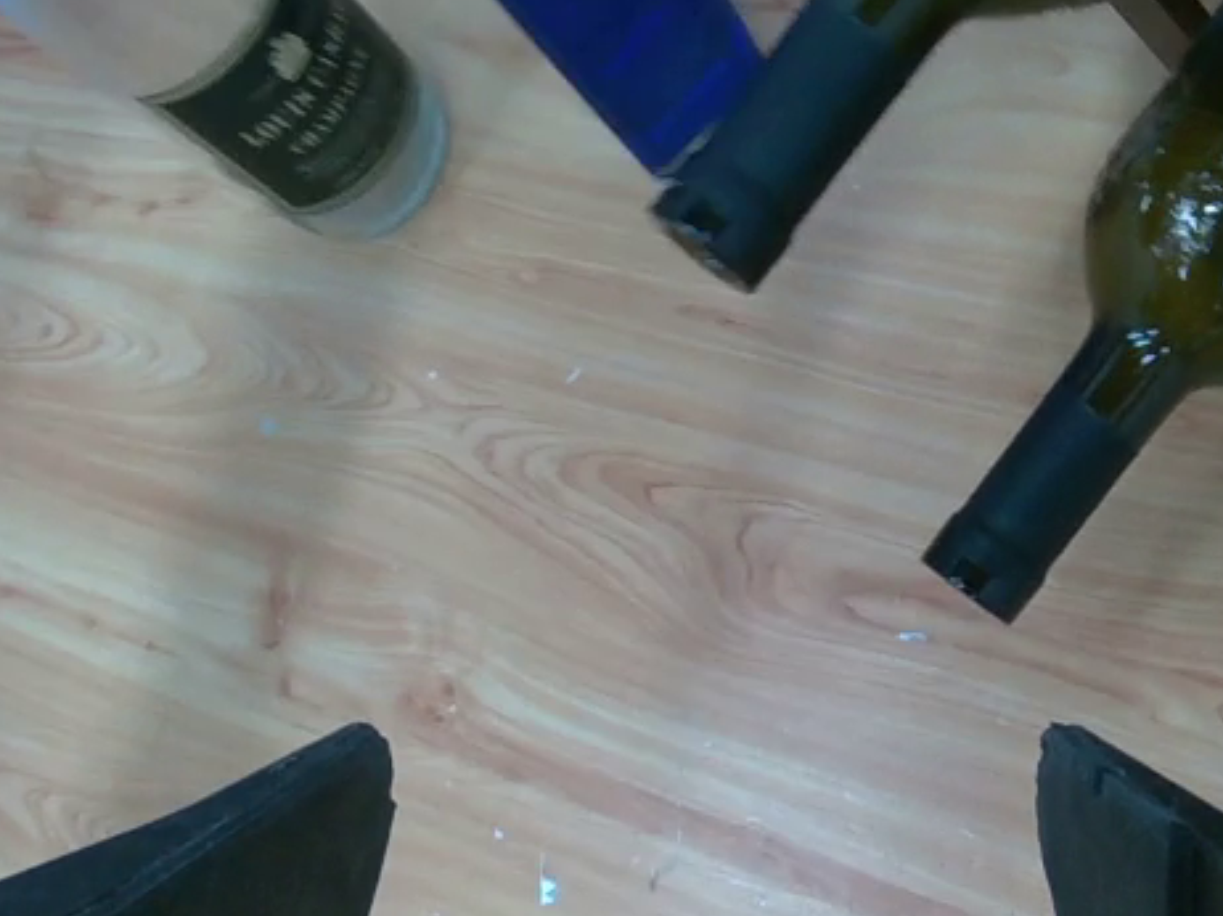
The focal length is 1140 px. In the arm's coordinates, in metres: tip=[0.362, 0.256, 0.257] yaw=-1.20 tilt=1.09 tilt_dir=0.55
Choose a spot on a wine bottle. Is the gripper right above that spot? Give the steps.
Wine bottle: pixel (266, 64)
Where the gripper would land: (977, 799)
Error right in the picture ≈ -0.218 m
Error up in the picture ≈ 0.246 m
Picture right, in the arm's axes = (cos(yaw), sin(yaw)) = (cos(-1.20), sin(-1.20)) = (0.362, -0.932)
Picture up, in the arm's axes = (-sin(yaw), cos(yaw)) = (0.932, 0.362)
Move = error right × picture right + error up × picture up = -0.218 × (0.362, -0.932) + 0.246 × (0.932, 0.362) = (0.150, 0.292) m
Goal = tip + move = (0.362, 0.256) + (0.150, 0.292) = (0.512, 0.548) m
Length of the move = √(0.150² + 0.292²) = 0.328 m
Lined up (within 0.02 m)? 0.328 ≥ 0.02, so no
